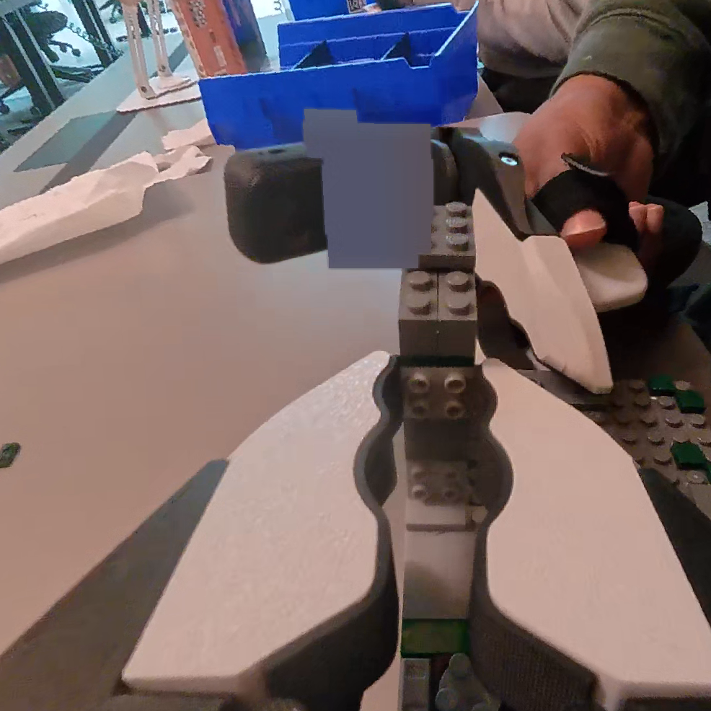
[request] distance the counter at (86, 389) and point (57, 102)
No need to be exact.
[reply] 427 centimeters
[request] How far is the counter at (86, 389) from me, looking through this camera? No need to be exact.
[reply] 39 centimeters
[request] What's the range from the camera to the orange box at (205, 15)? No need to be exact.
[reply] 99 centimeters
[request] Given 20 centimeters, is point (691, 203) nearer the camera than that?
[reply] no
